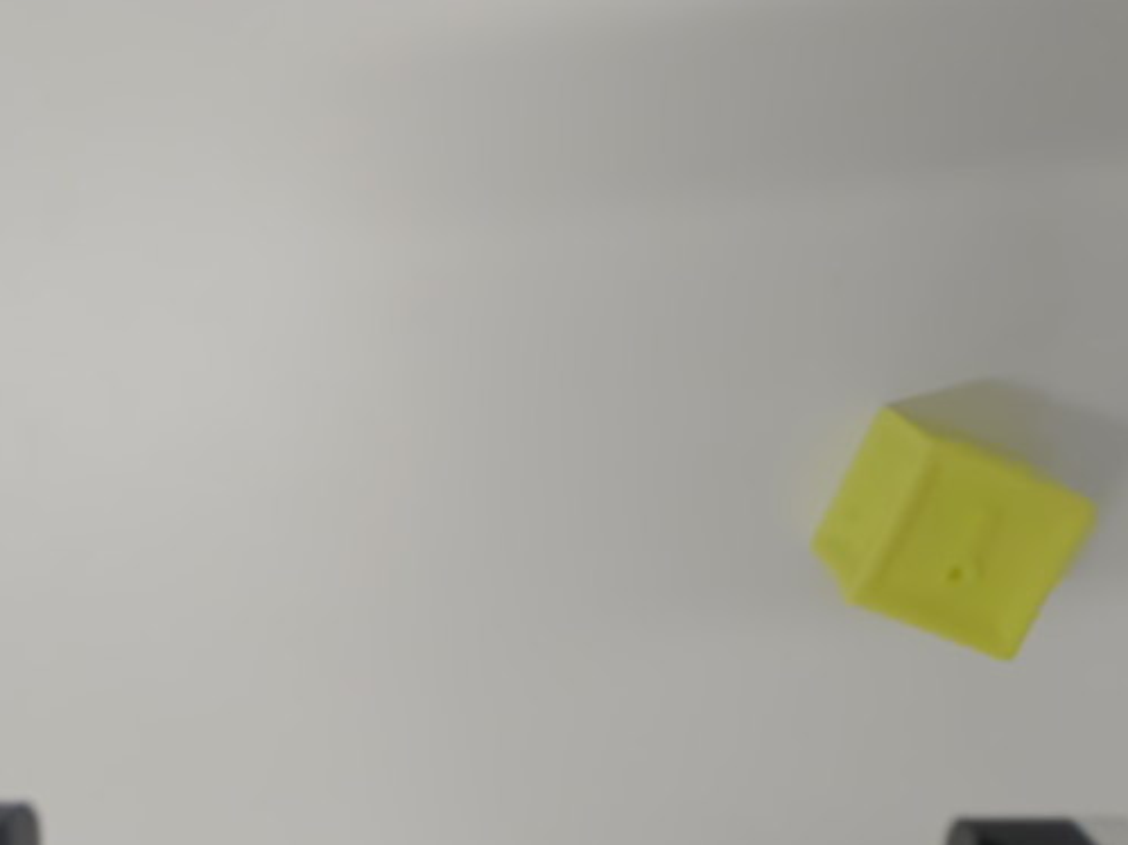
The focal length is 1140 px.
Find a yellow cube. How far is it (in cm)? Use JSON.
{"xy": [943, 534], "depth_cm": 33.6}
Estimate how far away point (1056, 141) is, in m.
0.349
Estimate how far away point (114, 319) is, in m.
0.377
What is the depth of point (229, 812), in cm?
43.3
